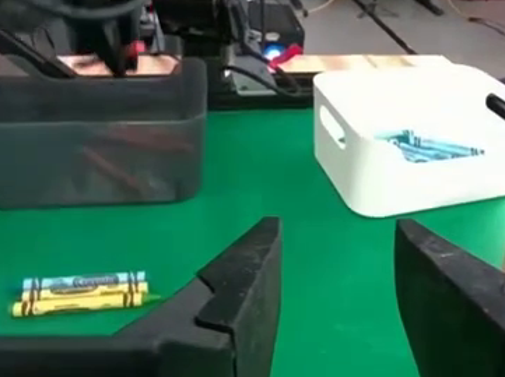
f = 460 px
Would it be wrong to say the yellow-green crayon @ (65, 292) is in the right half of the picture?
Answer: yes
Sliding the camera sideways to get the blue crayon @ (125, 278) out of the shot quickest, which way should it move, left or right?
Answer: right
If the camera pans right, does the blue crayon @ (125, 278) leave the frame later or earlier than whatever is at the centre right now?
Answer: earlier
